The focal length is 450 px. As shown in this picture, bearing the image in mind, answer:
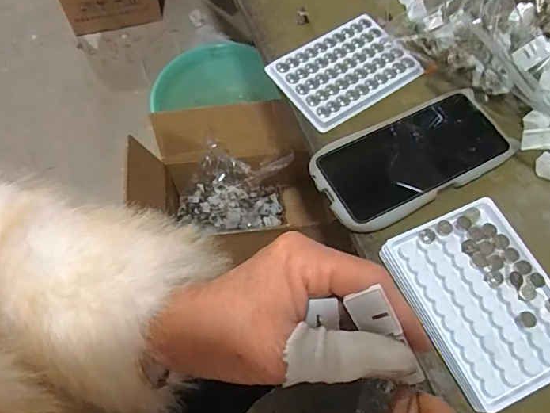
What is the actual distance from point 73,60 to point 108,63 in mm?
109

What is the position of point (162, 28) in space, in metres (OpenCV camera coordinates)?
(-0.361, -0.569, 1.449)

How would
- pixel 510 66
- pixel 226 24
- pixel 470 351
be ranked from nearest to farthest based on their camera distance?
pixel 470 351
pixel 510 66
pixel 226 24

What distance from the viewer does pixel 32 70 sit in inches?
53.98

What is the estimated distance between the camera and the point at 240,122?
947 mm

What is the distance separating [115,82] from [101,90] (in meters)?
0.050

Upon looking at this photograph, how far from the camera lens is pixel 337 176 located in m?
0.524

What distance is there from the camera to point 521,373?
0.993ft

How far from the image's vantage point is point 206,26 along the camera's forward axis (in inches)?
56.33

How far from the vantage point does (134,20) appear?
4.675 ft

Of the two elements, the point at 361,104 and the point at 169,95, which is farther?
the point at 169,95

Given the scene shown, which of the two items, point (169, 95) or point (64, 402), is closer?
point (64, 402)

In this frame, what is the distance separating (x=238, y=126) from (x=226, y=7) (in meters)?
0.793

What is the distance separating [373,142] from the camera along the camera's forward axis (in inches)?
19.86

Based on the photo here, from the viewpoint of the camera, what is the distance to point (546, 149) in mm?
409

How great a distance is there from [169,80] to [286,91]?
922 millimetres

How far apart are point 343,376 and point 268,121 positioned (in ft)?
2.578

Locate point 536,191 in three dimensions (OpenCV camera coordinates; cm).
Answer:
(22.7, -1.3, 39.4)

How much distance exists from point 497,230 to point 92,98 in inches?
50.86

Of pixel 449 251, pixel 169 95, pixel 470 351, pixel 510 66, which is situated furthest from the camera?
pixel 169 95

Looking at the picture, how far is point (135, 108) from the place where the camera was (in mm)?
1310

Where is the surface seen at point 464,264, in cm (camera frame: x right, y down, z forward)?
(14.1, 4.3, 33.4)

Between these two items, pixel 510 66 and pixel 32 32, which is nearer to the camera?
pixel 510 66
